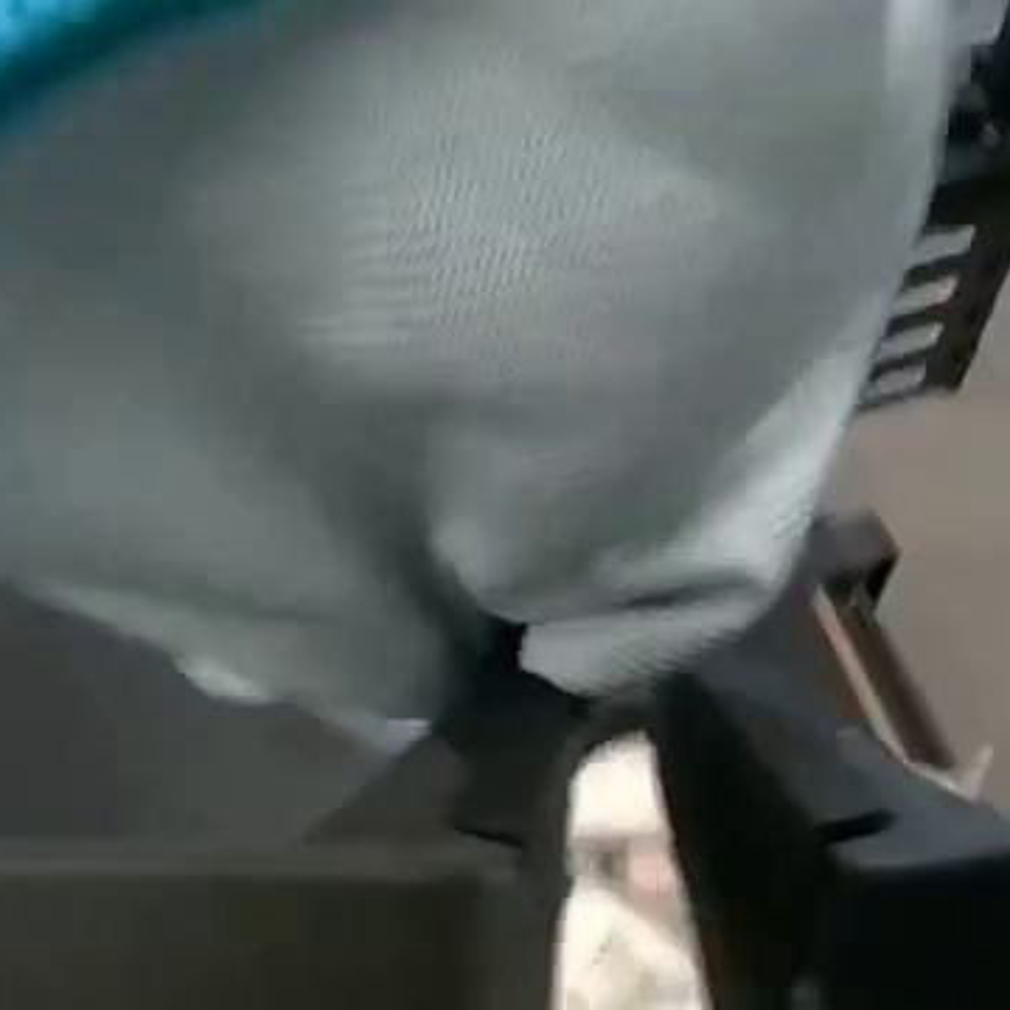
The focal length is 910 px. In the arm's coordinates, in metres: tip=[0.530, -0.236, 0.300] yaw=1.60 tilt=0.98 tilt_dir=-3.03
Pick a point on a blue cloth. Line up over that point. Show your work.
Blue cloth: at (326, 335)
Spot straight below the gripper: (613, 673)
Gap right in the picture ≈ -0.022 m
Gap up in the picture ≈ 0.010 m
Picture right, in the arm's axes = (cos(yaw), sin(yaw)) = (cos(1.60), sin(1.60)) = (-0.029, 1.000)
Picture up, in the arm's axes = (-sin(yaw), cos(yaw)) = (-1.000, -0.029)
Move = gap right × picture right + gap up × picture up = -0.022 × (-0.029, 1.000) + 0.010 × (-1.000, -0.029) = (-0.009, -0.022) m
Goal = tip + move = (0.530, -0.236) + (-0.009, -0.022) = (0.521, -0.258) m
Length of the move = √((-0.009)² + (-0.022)²) = 0.024 m
Lined up to begin with (within 0.02 m)? 0.024 ≥ 0.02, so no
